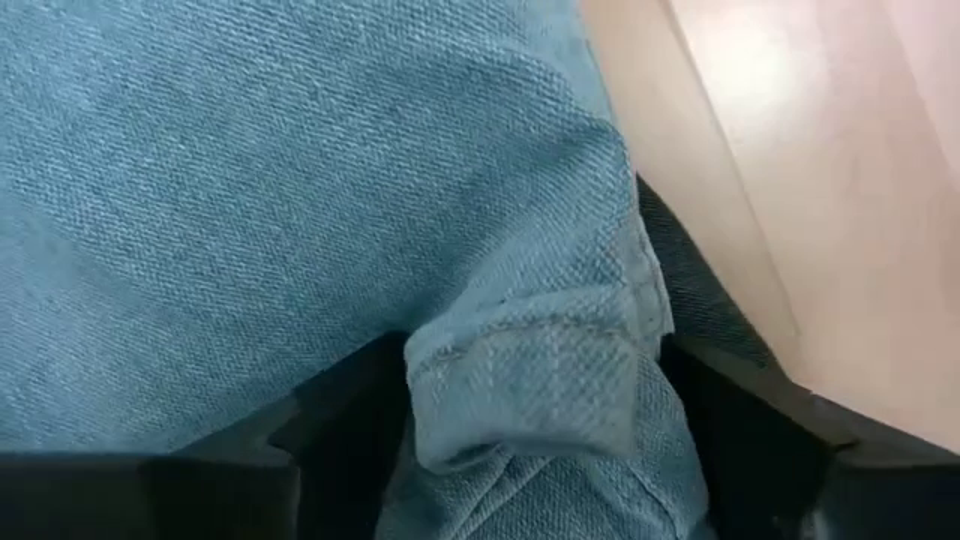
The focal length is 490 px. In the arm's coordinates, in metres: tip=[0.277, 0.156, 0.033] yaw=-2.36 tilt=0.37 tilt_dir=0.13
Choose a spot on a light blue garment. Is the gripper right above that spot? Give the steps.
Light blue garment: at (308, 174)
Going straight down, the gripper lands at: (533, 354)
Error right in the image ≈ -0.040 m
Error up in the image ≈ 0.039 m
Image right, in the arm's axes = (cos(yaw), sin(yaw)) = (cos(-2.36), sin(-2.36)) = (-0.710, -0.704)
Image up, in the arm's axes = (-sin(yaw), cos(yaw)) = (0.704, -0.710)
Move = error right × image right + error up × image up = -0.040 × (-0.710, -0.704) + 0.039 × (0.704, -0.710) = (0.056, 0.000) m
New position = tip + move = (0.277, 0.156) + (0.056, 0.000) = (0.333, 0.156) m
Length of the move = √(0.056² + 0.000²) = 0.056 m
Lined up (within 0.02 m)? 0.056 ≥ 0.02, so no
